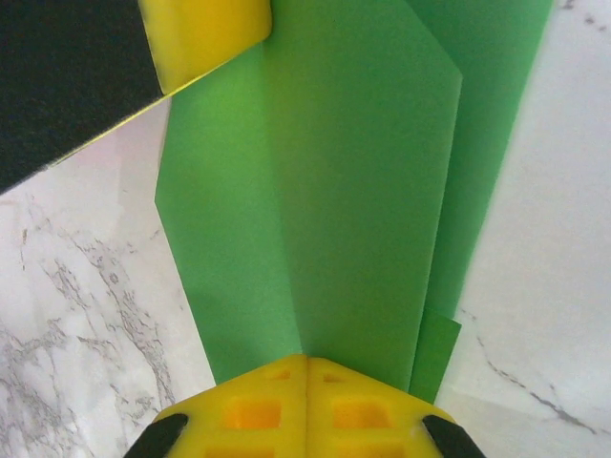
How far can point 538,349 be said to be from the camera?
68 mm

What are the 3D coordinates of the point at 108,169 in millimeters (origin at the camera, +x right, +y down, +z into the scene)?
(-74, -24, 140)

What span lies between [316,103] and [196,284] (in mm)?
67

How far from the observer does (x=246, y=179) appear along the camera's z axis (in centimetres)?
10.4

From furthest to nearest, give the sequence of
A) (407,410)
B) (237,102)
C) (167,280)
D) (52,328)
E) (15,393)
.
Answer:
1. (15,393)
2. (52,328)
3. (167,280)
4. (237,102)
5. (407,410)

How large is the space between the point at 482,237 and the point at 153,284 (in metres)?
0.10

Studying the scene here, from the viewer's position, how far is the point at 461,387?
0.249ft

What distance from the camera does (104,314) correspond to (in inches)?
5.83

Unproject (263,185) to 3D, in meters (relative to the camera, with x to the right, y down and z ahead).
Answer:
(-0.011, -0.013, 0.101)

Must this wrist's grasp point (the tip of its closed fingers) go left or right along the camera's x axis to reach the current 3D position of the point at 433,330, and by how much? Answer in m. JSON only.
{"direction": "right", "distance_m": 0.027}

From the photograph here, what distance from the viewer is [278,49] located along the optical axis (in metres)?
0.09

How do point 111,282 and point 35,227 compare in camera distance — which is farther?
point 35,227

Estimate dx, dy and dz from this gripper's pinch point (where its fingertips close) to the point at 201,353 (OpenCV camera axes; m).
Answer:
(-0.033, 0.002, 0.025)

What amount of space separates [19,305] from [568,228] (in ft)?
0.77

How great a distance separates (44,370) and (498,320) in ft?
0.67

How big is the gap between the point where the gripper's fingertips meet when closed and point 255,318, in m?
0.02

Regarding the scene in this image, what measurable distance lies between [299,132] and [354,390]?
0.06 m

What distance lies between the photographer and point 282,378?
79 mm

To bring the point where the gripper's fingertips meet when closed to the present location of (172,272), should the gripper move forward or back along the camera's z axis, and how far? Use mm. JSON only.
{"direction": "forward", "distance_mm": 30}

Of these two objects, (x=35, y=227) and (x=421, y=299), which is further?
(x=35, y=227)

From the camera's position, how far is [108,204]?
14.2 cm

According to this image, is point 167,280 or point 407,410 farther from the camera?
point 167,280

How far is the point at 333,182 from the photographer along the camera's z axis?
0.09 m

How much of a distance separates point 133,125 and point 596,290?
137 mm

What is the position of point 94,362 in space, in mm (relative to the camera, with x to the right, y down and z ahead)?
(-87, 54, 154)

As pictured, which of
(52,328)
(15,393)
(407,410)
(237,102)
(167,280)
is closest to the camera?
(407,410)

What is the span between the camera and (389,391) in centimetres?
7.2
